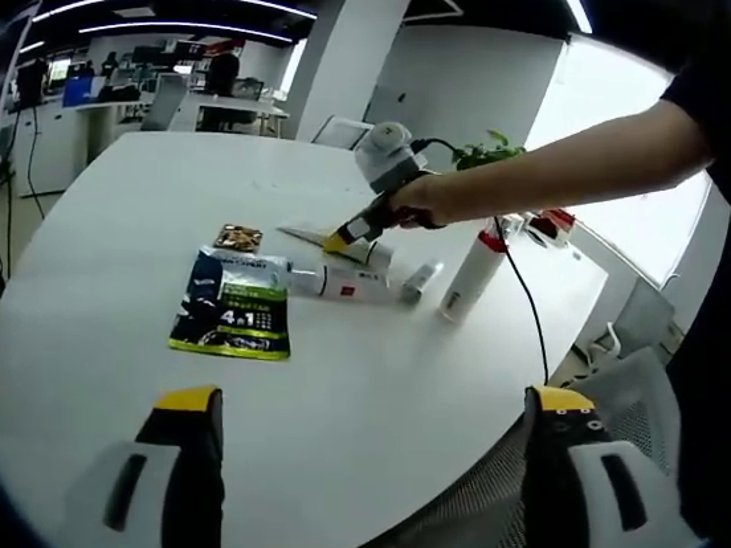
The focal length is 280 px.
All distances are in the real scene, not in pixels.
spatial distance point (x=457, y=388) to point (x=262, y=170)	64cm
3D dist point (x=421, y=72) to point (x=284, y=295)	363cm
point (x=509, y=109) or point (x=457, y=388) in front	Point (x=457, y=388)
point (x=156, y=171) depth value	46cm
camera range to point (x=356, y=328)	31cm
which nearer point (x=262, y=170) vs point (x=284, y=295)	Point (x=284, y=295)
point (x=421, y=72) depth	278cm
